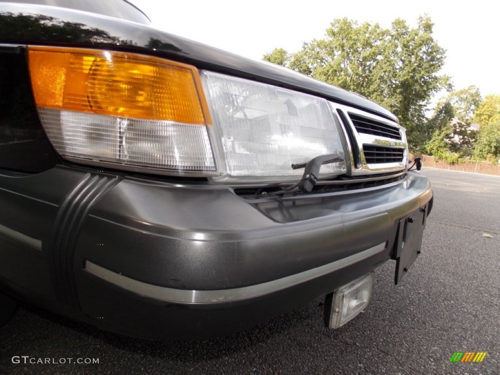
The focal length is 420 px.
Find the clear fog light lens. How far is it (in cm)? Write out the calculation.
Pixel: (348, 301)
Edges: (325, 323), (373, 276)
Size in the image = √((373 - 325)² + (323 - 276)²) = 67 px
Real size ≈ 10.1 cm
Distance = focal length × real size / size in the image = 420 × 10.1 / 67 = 63.3 cm
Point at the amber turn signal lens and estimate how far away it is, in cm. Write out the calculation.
Pixel: (117, 84)
Edges: (30, 70), (204, 99)
Size in the image = √((204 - 30)² + (99 - 70)²) = 176 px
Real size ≈ 19.6 cm
Distance = focal length × real size / size in the image = 420 × 19.6 / 176 = 46.8 cm
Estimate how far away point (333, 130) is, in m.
0.659
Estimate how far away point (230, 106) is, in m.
0.524
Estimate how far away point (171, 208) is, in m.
0.431
